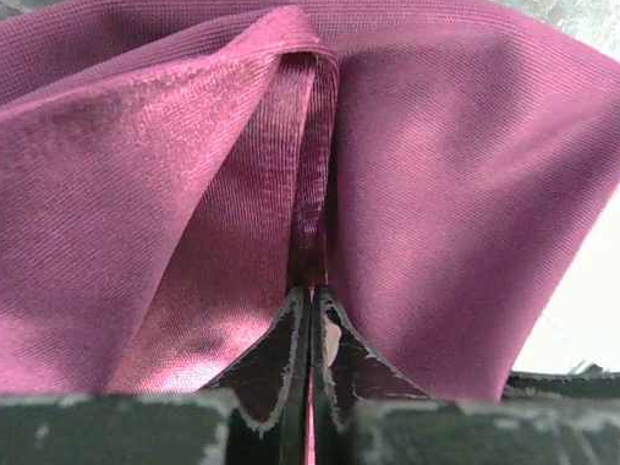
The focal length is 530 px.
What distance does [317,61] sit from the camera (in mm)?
100

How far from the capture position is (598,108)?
0.370 feet

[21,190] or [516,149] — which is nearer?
[21,190]

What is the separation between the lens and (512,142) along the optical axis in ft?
0.376

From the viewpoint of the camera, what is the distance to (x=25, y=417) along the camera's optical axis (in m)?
0.033

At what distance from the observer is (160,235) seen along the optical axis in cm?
9.3

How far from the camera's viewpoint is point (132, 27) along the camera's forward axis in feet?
0.277

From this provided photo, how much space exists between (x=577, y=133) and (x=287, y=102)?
0.064m

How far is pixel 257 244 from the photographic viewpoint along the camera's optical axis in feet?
0.399

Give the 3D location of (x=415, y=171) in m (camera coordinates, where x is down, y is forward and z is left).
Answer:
(-0.013, 0.117, -0.023)

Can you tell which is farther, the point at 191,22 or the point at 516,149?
the point at 516,149

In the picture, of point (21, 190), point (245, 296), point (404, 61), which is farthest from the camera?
point (245, 296)

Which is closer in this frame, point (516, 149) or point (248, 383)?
point (248, 383)

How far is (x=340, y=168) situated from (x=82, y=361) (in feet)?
0.215

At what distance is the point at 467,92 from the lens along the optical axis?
10.8cm

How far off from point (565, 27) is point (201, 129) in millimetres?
171

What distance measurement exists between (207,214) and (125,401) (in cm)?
7.8

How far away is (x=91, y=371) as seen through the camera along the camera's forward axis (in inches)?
3.99

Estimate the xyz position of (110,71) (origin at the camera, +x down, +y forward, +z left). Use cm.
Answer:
(-2.3, 7.6, 2.9)

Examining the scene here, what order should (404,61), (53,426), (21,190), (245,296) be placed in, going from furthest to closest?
(245,296), (404,61), (21,190), (53,426)

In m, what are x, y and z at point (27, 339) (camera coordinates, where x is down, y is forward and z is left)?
(0.018, 0.091, 0.048)

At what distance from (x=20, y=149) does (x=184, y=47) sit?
1.13 inches

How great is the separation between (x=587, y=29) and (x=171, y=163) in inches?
7.75
